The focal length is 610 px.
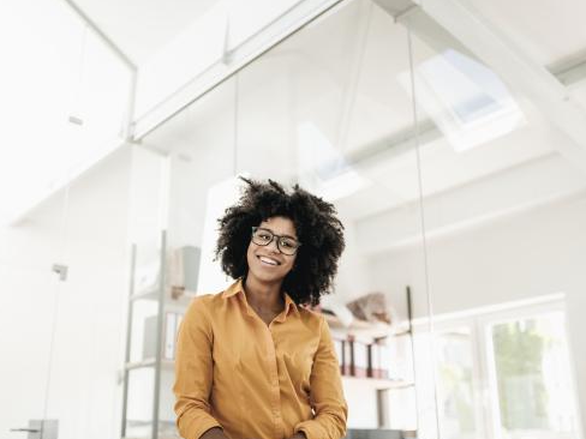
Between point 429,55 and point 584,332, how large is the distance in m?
1.35

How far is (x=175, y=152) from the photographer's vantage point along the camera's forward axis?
3833mm

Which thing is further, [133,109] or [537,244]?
[133,109]

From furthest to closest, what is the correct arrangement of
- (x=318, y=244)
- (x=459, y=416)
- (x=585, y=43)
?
(x=585, y=43) → (x=459, y=416) → (x=318, y=244)

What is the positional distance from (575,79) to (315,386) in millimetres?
2093

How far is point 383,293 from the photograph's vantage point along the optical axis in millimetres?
2514

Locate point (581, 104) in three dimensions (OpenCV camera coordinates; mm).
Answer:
(1260, -499, 2703)

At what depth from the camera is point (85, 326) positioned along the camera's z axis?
328 cm

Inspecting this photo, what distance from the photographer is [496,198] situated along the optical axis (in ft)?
7.87

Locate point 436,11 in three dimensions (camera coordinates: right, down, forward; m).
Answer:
(0.59, -0.86, 2.57)

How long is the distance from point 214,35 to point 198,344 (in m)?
2.49

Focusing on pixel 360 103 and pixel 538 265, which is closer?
pixel 538 265

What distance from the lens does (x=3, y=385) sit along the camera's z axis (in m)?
2.87

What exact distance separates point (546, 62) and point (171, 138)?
217 centimetres

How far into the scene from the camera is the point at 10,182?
10.1ft

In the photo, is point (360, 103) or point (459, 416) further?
point (360, 103)

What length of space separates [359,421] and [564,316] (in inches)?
34.2

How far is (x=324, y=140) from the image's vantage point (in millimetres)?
2969

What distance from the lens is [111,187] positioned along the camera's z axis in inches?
143

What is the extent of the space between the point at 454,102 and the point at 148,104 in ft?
6.57

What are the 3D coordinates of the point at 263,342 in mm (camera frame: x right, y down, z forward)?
(-67, 281, 1386)

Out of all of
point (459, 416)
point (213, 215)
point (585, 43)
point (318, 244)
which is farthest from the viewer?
point (213, 215)

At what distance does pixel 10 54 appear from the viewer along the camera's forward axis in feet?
10.6
